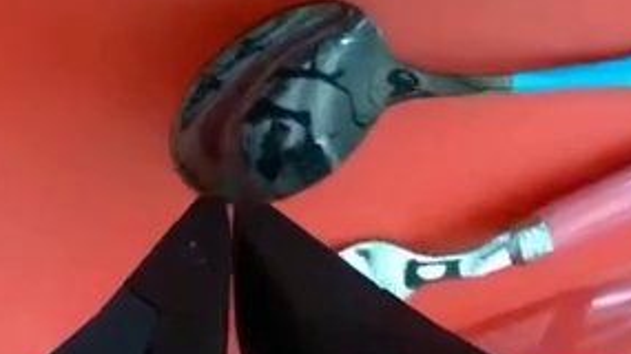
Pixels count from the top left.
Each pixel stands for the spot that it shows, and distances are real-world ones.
distance from the point at 71,310 to the point at 481,244	10.7 centimetres
excess range of the point at 607,332 relative to the point at 481,60	4.3 centimetres
farthest of the point at 302,38 and the point at 481,244	The point at 481,244
the point at 116,220 distance from lens	14.9 centimetres
the point at 264,220 z-depth	9.7 centimetres
